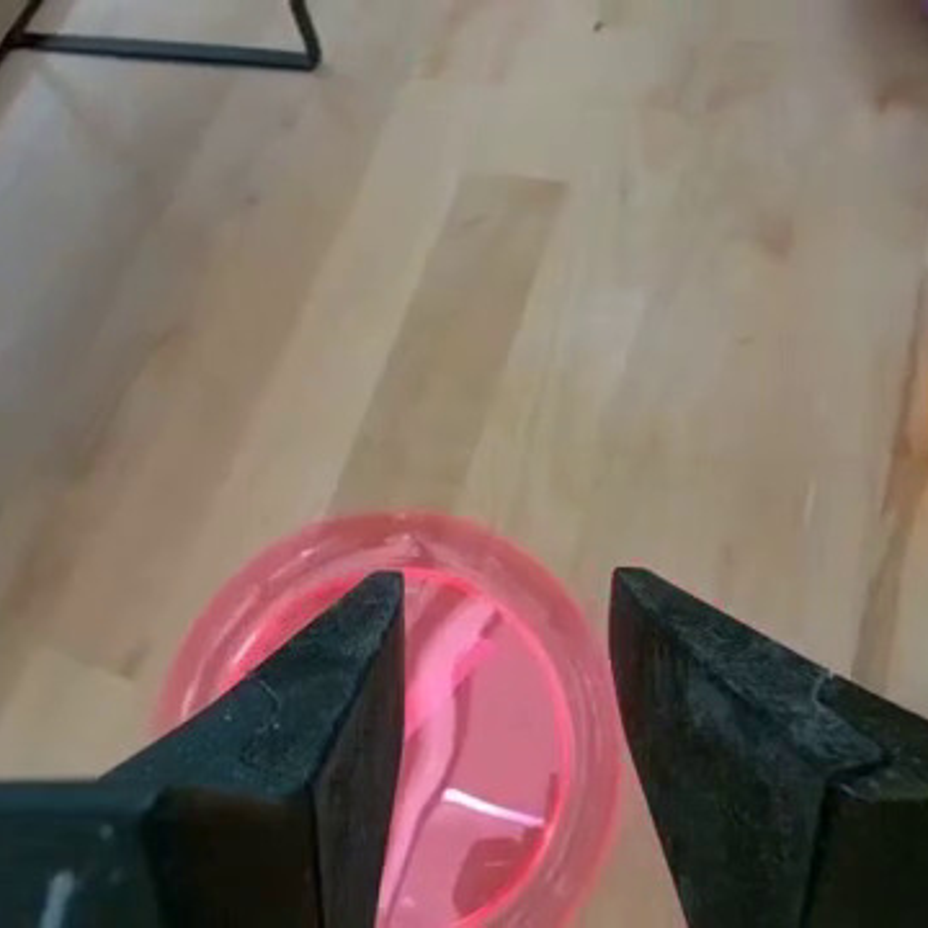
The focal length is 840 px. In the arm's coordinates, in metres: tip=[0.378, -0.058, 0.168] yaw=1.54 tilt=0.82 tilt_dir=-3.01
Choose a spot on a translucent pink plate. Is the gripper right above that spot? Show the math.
Translucent pink plate: pixel (509, 782)
Spot straight below the gripper: (556, 770)
Error right in the picture ≈ -0.015 m
Error up in the picture ≈ -0.003 m
Picture right, in the arm's axes = (cos(yaw), sin(yaw)) = (cos(1.54), sin(1.54)) = (0.031, 1.000)
Picture up, in the arm's axes = (-sin(yaw), cos(yaw)) = (-1.000, 0.031)
Move = error right × picture right + error up × picture up = -0.015 × (0.031, 1.000) + (-0.003) × (-1.000, 0.031) = (0.003, -0.015) m
New position = tip + move = (0.378, -0.058) + (0.003, -0.015) = (0.381, -0.073) m
Distance to move = √(0.003² + (-0.015)²) = 0.015 m
Lined up (within 0.02 m)? 0.015 < 0.02, so yes
